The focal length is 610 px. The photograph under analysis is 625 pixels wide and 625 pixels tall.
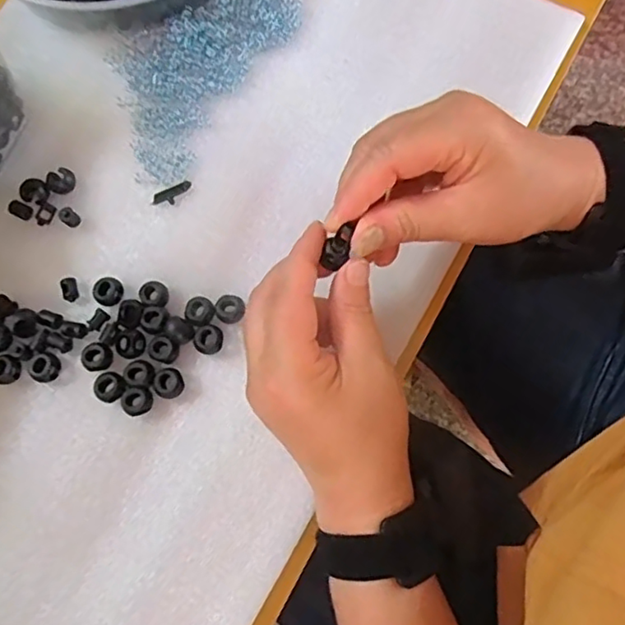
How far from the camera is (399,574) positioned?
0.962 feet

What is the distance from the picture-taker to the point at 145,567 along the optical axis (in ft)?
1.106

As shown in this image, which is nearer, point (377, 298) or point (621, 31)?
point (377, 298)

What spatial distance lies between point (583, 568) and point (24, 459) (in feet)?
0.991

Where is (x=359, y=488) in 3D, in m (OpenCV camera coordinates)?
(0.023, 0.086, 0.298)

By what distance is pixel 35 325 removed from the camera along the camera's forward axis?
37.3 centimetres

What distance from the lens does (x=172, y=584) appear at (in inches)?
13.16

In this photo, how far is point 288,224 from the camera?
0.383 m

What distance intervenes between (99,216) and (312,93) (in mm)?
164

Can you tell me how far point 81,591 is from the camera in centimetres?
33.5

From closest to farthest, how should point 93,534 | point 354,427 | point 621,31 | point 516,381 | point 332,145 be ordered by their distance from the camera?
1. point 354,427
2. point 93,534
3. point 332,145
4. point 516,381
5. point 621,31

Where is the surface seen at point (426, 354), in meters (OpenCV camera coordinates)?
(0.096, 0.035, 0.514)

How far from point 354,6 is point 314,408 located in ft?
0.969

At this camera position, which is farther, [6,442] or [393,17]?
[393,17]

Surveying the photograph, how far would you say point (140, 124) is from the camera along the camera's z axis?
1.339 feet

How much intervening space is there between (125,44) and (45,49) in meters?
0.060

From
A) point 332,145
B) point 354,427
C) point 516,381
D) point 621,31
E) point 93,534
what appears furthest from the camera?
point 621,31

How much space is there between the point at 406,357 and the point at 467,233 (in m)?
0.101

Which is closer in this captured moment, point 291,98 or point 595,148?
point 595,148

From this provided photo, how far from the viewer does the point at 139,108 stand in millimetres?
410

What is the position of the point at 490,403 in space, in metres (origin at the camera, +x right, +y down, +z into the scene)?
(0.146, 0.074, 0.497)

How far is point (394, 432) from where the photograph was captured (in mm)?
303

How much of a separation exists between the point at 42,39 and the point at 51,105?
55 millimetres
